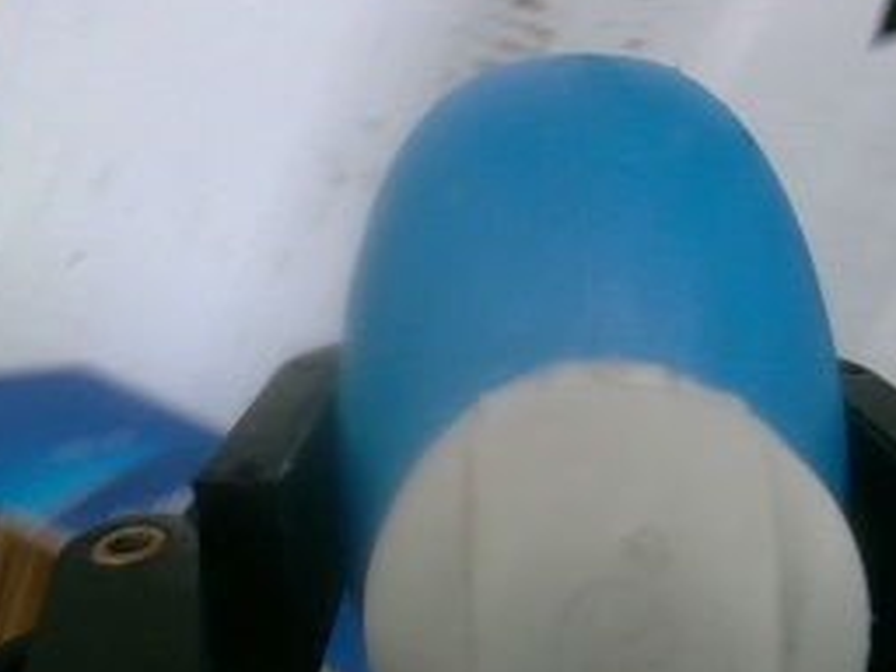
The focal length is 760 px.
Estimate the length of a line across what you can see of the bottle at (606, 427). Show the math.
Real size: about 5.5 cm
Endpoints: (340, 449), (843, 409)
Apparent size = sqrt((843 - 340)^2 + (449 - 409)^2) = 505 px
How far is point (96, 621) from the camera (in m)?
0.061
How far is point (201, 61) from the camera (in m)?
0.384
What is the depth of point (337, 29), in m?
0.375
